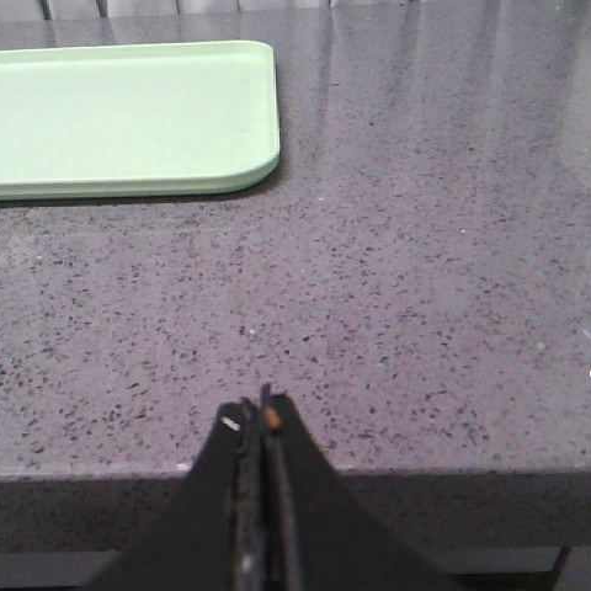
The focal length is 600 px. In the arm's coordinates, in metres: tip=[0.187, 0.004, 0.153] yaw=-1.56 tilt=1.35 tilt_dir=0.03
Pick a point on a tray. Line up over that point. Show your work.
Tray: pixel (43, 95)
Spot straight below the gripper: (278, 586)
Gap right in the picture ≈ -0.154 m
Gap up in the picture ≈ 0.367 m
Picture right, in the arm's axes = (cos(yaw), sin(yaw)) = (cos(-1.56), sin(-1.56)) = (0.011, -1.000)
Picture up, in the arm's axes = (-sin(yaw), cos(yaw)) = (1.000, 0.011)
Move = gap right * picture right + gap up * picture up = -0.154 * (0.011, -1.000) + 0.367 * (1.000, 0.011) = (0.365, 0.158) m
New position = tip + move = (0.187, 0.004) + (0.365, 0.158) = (0.552, 0.162) m
Length of the move = sqrt(0.365^2 + 0.158^2) = 0.398 m
Lined up to begin with (within 0.02 m)? 0.398 >= 0.02, so no
